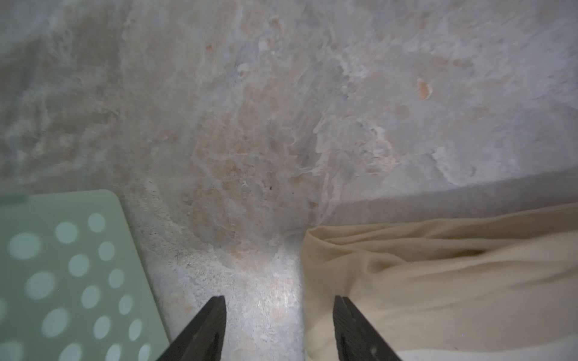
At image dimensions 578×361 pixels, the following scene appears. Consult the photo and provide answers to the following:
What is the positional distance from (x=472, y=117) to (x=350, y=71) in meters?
0.072

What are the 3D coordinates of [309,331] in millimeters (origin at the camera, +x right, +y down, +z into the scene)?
(16, 86, 126)

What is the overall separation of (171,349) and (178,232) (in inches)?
2.83

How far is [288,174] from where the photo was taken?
0.389ft

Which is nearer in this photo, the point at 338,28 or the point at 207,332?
the point at 207,332

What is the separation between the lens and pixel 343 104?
113mm

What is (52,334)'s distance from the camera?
7.5 centimetres

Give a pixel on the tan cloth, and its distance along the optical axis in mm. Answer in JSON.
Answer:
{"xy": [438, 280], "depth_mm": 109}

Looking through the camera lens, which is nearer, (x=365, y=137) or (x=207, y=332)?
(x=207, y=332)

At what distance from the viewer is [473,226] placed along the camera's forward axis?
110mm

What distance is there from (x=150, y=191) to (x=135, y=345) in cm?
7.8

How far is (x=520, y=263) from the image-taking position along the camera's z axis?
0.104 meters

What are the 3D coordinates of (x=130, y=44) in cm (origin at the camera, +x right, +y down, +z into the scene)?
(-8.4, -7.2, 11.1)

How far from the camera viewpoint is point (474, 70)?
0.109 metres

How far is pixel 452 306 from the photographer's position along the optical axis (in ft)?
0.364

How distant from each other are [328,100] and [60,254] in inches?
5.54

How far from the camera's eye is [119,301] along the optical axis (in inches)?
4.11
